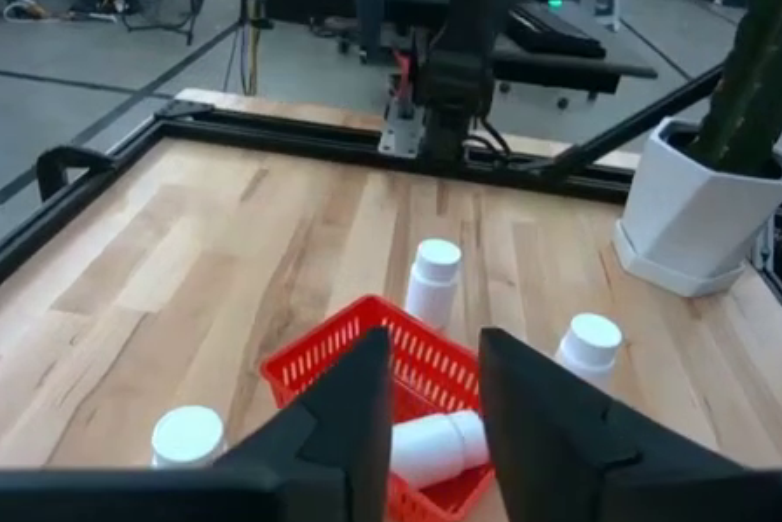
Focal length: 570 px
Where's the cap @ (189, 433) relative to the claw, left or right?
left

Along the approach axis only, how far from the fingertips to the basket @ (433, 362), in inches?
~10.1 in

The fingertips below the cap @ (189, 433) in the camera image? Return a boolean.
false

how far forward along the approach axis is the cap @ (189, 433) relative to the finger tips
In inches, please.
~5.7 in

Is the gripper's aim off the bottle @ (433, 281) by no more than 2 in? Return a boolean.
false

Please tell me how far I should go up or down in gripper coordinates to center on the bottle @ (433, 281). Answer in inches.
4.8 in down

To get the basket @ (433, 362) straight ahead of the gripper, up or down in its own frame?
down

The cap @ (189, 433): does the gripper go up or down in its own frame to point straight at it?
down

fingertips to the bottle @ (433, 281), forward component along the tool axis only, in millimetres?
~325 mm

